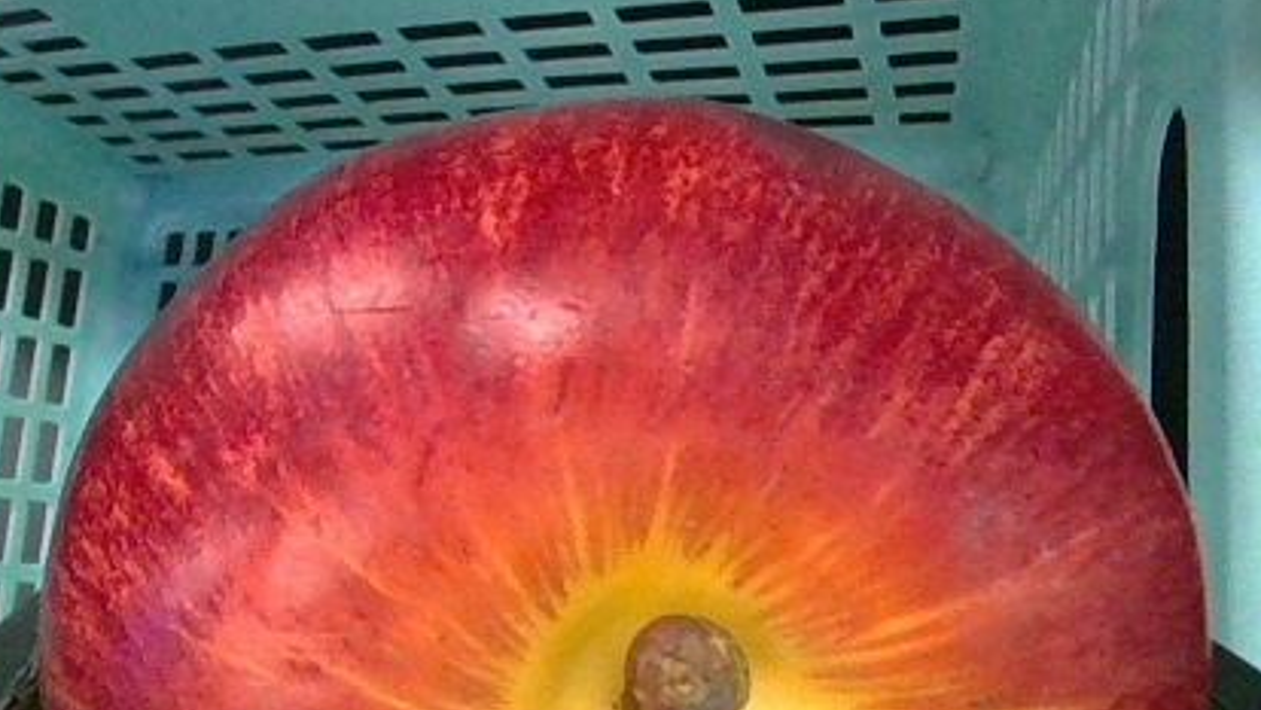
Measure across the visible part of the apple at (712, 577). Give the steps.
Actual size ≈ 6.9 cm
Opposite edges: (50, 577), (1201, 577)
Apparent size = 1201 - 50 = 1151 px
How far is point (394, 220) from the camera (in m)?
0.070
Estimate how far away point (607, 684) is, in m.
0.068
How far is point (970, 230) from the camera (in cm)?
7.3
